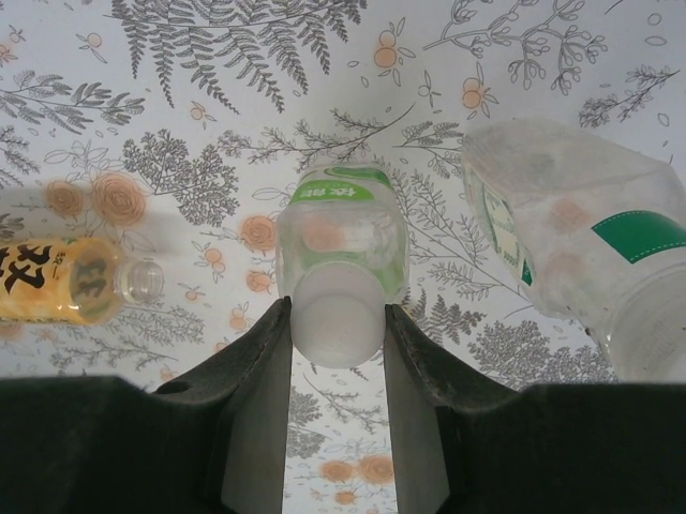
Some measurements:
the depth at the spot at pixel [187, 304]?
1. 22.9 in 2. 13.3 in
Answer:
2.
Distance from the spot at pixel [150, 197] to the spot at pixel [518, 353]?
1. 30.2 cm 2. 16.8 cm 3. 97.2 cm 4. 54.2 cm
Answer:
1.
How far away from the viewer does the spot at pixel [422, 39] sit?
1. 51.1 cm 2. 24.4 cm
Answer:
2.
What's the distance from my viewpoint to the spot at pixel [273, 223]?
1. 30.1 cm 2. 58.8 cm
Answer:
1.
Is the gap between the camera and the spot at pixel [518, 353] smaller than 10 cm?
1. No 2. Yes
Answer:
1.
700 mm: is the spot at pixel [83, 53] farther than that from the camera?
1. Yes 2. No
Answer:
2.
